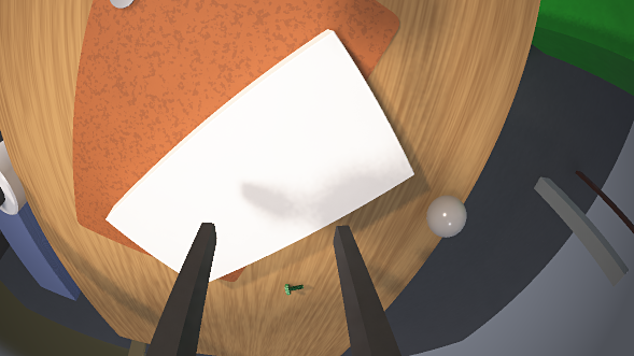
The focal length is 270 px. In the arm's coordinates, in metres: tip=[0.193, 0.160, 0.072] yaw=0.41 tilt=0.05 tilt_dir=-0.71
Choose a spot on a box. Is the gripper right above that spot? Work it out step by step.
Box: pixel (269, 164)
Spot straight below the gripper: (274, 179)
Error right in the picture ≈ -0.004 m
Error up in the picture ≈ 0.013 m
Picture right, in the arm's axes = (cos(yaw), sin(yaw)) = (cos(0.41), sin(0.41)) = (0.917, 0.399)
Picture up, in the arm's axes = (-sin(yaw), cos(yaw)) = (-0.399, 0.917)
Move = error right × picture right + error up × picture up = -0.004 × (0.917, 0.399) + 0.013 × (-0.399, 0.917) = (-0.009, 0.010) m
Target = tip + move = (0.193, 0.160) + (-0.009, 0.010) = (0.184, 0.170) m
Distance to move = √((-0.009)² + 0.010²) = 0.013 m
Lined up (within 0.02 m)? 0.013 < 0.02, so yes
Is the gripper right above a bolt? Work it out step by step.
Bolt: pixel (294, 287)
Spot straight below the gripper: (274, 179)
Error right in the picture ≈ 0.026 m
Error up in the picture ≈ -0.176 m
Picture right, in the arm's axes = (cos(yaw), sin(yaw)) = (cos(0.41), sin(0.41)) = (0.917, 0.399)
Picture up, in the arm's axes = (-sin(yaw), cos(yaw)) = (-0.399, 0.917)
Move = error right × picture right + error up × picture up = 0.026 × (0.917, 0.399) + (-0.176) × (-0.399, 0.917) = (0.094, -0.151) m
Target = tip + move = (0.193, 0.160) + (0.094, -0.151) = (0.287, 0.009) m
Distance to move = √(0.094² + (-0.151)²) = 0.178 m
Lined up (within 0.02 m)? 0.178 ≥ 0.02, so no
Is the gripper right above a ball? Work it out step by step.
Ball: pixel (446, 215)
Spot straight below the gripper: (274, 179)
Error right in the picture ≈ 0.158 m
Error up in the picture ≈ -0.036 m
Picture right, in the arm's axes = (cos(yaw), sin(yaw)) = (cos(0.41), sin(0.41)) = (0.917, 0.399)
Picture up, in the arm's axes = (-sin(yaw), cos(yaw)) = (-0.399, 0.917)
Move = error right × picture right + error up × picture up = 0.158 × (0.917, 0.399) + (-0.036) × (-0.399, 0.917) = (0.159, 0.030) m
Target = tip + move = (0.193, 0.160) + (0.159, 0.030) = (0.352, 0.190) m
Distance to move = √(0.159² + 0.030²) = 0.162 m
Lined up (within 0.02 m)? 0.162 ≥ 0.02, so no
